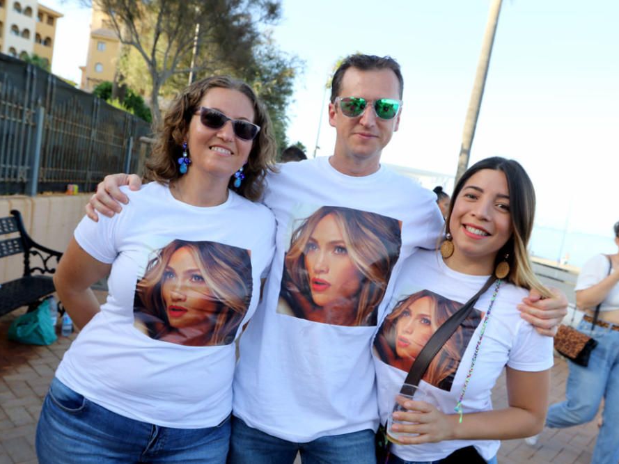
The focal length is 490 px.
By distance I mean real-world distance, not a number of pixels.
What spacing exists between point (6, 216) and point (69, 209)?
7.08ft

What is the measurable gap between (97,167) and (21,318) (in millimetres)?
5188

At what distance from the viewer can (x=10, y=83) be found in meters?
5.74

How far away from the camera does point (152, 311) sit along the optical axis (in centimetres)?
172

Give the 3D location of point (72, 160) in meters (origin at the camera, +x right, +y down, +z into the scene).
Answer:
(-3.91, -1.18, 8.07)

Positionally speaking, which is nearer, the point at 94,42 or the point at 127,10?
the point at 127,10

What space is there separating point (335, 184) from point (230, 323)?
0.72 metres

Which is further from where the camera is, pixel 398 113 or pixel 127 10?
pixel 127 10

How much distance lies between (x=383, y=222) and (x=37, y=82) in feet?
19.8

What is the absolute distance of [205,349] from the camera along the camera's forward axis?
1754 mm

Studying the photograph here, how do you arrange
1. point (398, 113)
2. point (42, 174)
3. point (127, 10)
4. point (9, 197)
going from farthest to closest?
1. point (127, 10)
2. point (42, 174)
3. point (9, 197)
4. point (398, 113)

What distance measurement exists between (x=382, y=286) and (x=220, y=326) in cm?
67

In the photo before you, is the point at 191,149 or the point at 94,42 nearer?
the point at 191,149

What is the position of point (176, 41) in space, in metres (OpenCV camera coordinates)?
(-5.02, -7.20, 18.59)

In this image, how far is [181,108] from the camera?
78.5 inches

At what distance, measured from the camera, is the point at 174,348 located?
5.63ft

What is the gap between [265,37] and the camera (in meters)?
23.0

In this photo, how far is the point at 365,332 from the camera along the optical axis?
196cm

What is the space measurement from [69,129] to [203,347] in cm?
719

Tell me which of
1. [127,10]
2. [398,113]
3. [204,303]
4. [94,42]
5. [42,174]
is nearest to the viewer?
[204,303]

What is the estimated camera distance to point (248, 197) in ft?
6.91

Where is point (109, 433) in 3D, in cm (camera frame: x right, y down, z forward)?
(-68, 69, 168)

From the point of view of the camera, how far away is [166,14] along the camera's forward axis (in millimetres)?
16979
